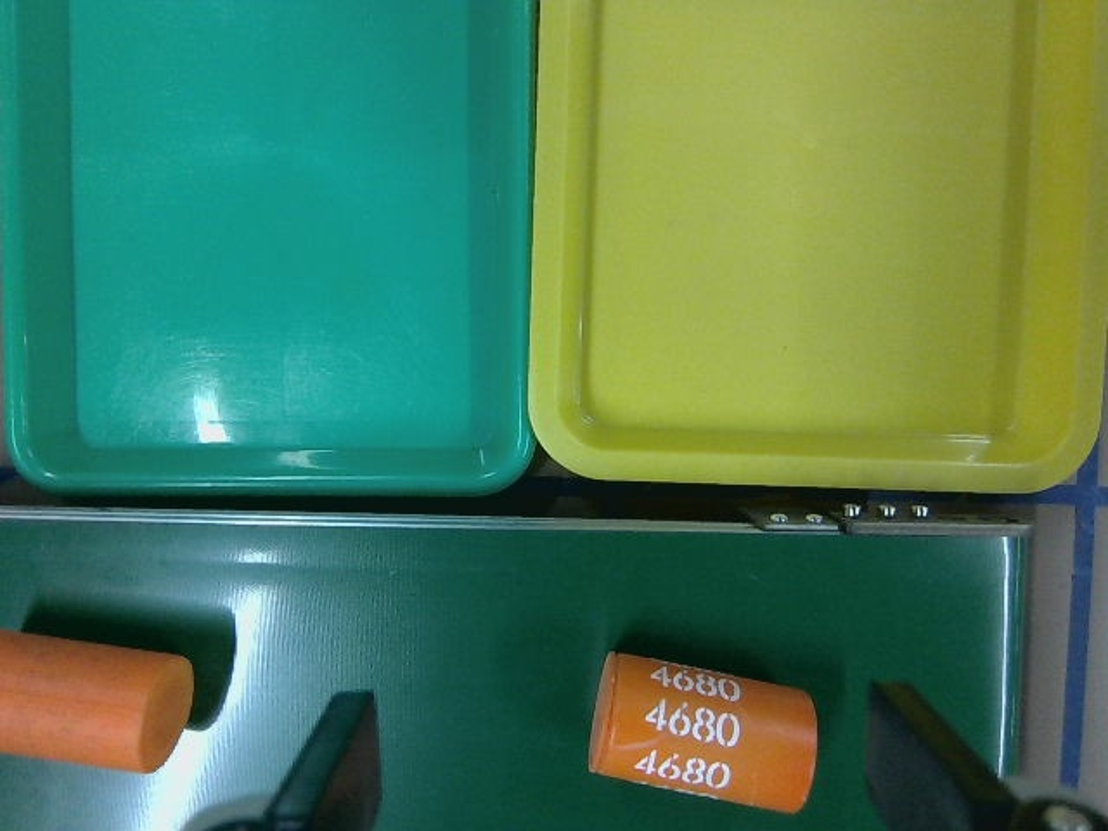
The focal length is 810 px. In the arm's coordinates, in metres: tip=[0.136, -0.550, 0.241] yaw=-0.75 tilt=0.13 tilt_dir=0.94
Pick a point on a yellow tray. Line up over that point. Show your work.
Yellow tray: at (821, 217)
Where the gripper would land: (594, 559)
Offset right in the image ≈ 0.115 m
Offset up in the image ≈ 0.155 m
Image right, in the arm's axes = (cos(yaw), sin(yaw)) = (cos(-0.75), sin(-0.75)) = (0.732, -0.682)
Image up, in the arm's axes = (-sin(yaw), cos(yaw)) = (0.682, 0.732)
Move = offset right × image right + offset up × image up = 0.115 × (0.732, -0.682) + 0.155 × (0.682, 0.732) = (0.190, 0.035) m
New position = tip + move = (0.136, -0.550) + (0.190, 0.035) = (0.326, -0.515) m
Distance to move = √(0.190² + 0.035²) = 0.193 m
Lined up already (within 0.02 m)? 0.193 ≥ 0.02, so no
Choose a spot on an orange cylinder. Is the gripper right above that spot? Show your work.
Orange cylinder: at (676, 726)
Where the gripper would land: (594, 559)
Offset right in the image ≈ 0.030 m
Offset up in the image ≈ -0.061 m
Image right, in the arm's axes = (cos(yaw), sin(yaw)) = (cos(-0.75), sin(-0.75)) = (0.732, -0.682)
Image up, in the arm's axes = (-sin(yaw), cos(yaw)) = (0.682, 0.732)
Move = offset right × image right + offset up × image up = 0.030 × (0.732, -0.682) + (-0.061) × (0.682, 0.732) = (-0.020, -0.065) m
New position = tip + move = (0.136, -0.550) + (-0.020, -0.065) = (0.116, -0.615) m
Distance to move = √((-0.020)² + (-0.065)²) = 0.068 m
Lined up (within 0.02 m)? 0.068 ≥ 0.02, so no
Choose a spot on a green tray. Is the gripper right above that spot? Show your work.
Green tray: at (267, 199)
Where the gripper would land: (594, 559)
Offset right in the image ≈ -0.156 m
Offset up in the image ≈ 0.170 m
Image right, in the arm's axes = (cos(yaw), sin(yaw)) = (cos(-0.75), sin(-0.75)) = (0.732, -0.682)
Image up, in the arm's axes = (-sin(yaw), cos(yaw)) = (0.682, 0.732)
Move = offset right × image right + offset up × image up = -0.156 × (0.732, -0.682) + 0.170 × (0.682, 0.732) = (0.002, 0.231) m
New position = tip + move = (0.136, -0.550) + (0.002, 0.231) = (0.138, -0.319) m
Distance to move = √(0.002² + 0.231²) = 0.231 m
Lined up (within 0.02 m)? 0.231 ≥ 0.02, so no
